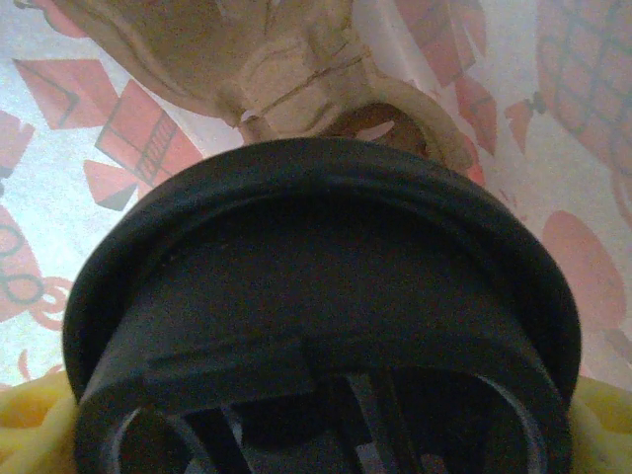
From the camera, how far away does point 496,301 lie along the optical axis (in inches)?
2.37

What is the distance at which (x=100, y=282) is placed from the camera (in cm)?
6.3

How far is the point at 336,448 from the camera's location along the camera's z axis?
0.245 feet

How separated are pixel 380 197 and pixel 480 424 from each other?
0.055 meters

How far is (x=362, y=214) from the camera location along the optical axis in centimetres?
6.3

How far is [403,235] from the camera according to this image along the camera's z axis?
6.1 cm

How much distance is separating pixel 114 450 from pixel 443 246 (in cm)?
6.2

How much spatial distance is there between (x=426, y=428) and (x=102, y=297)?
0.244 feet

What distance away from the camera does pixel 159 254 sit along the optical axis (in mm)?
66

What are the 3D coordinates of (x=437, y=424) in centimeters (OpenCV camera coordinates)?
(2.8, 4.3, 8.8)

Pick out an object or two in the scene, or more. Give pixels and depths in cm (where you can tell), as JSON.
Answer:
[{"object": "takeout coffee", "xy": [316, 316], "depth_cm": 4.9}, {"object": "moulded cardboard cup carrier", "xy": [267, 69]}]

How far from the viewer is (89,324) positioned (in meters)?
0.066

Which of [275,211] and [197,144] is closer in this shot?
[275,211]

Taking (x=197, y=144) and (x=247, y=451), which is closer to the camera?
(x=247, y=451)

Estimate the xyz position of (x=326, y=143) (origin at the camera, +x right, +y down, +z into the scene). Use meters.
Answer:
(0.002, -0.016, 0.065)

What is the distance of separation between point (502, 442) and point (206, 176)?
7.5cm

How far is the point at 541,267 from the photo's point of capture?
0.203 feet
